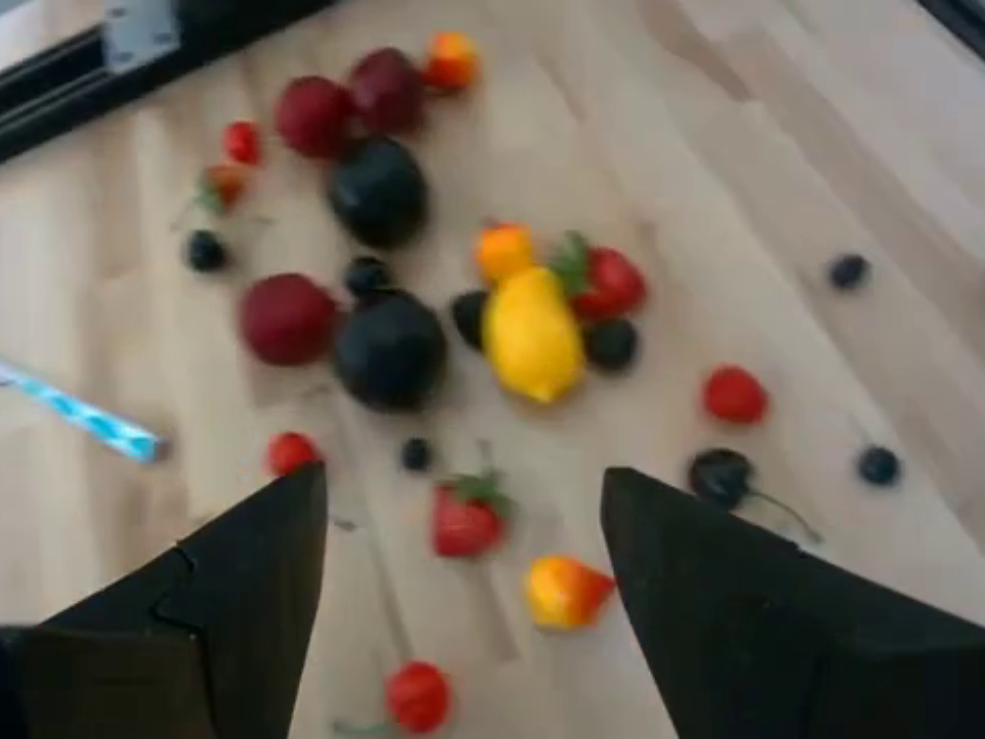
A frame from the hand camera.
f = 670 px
The lateral correction needed for the yellow lemon near <534, 335> is to the right.
The distance separating the strawberry near <466, 512> from the fingertips is 16.8cm.
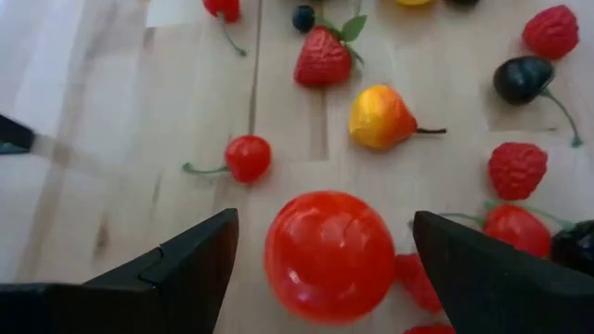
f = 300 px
The lateral correction needed for the small cherry near <248, 157> is to the left.
The distance separating the strawberry near <323, 60> from the fingertips is 9.3cm.
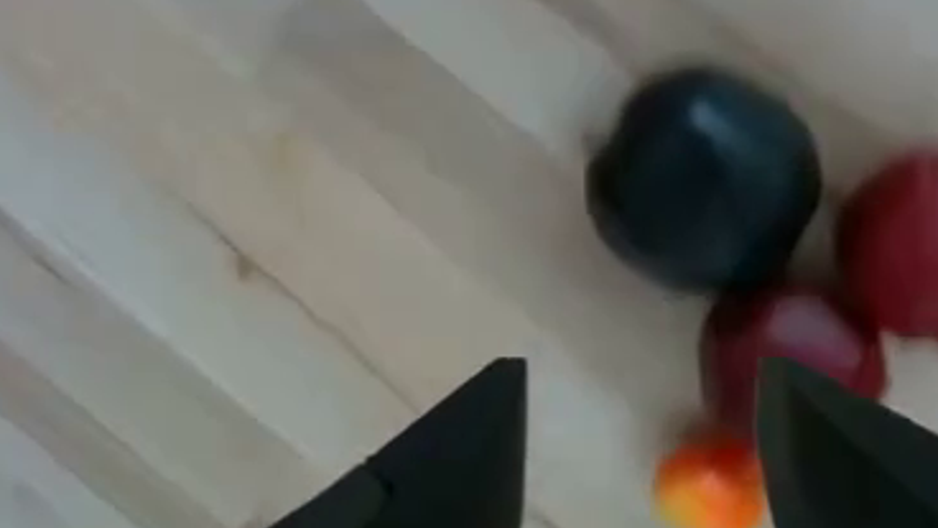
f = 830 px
The lateral correction needed for the dark ball near <699, 182> is to the right.
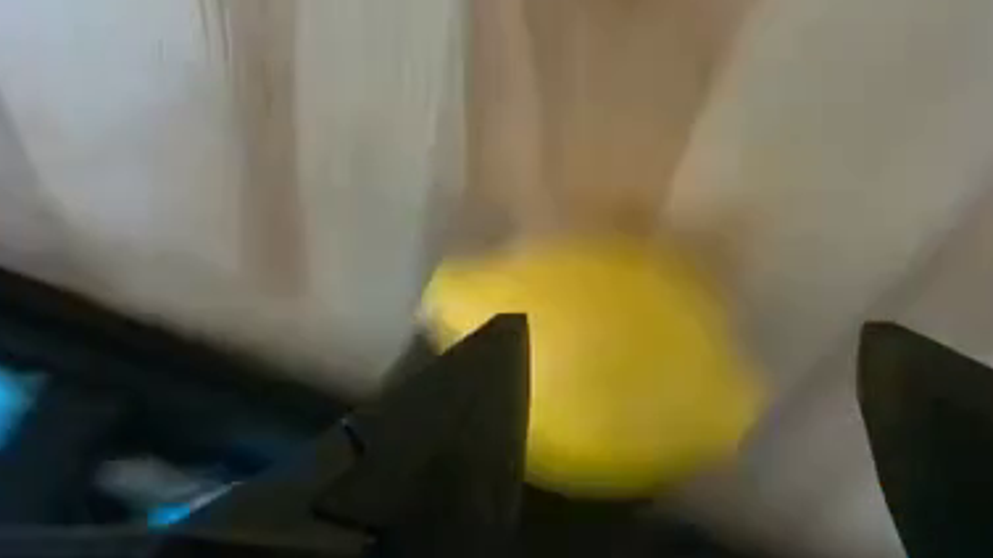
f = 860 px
The lateral correction needed for the yellow fruit near <591, 369> is to the left.
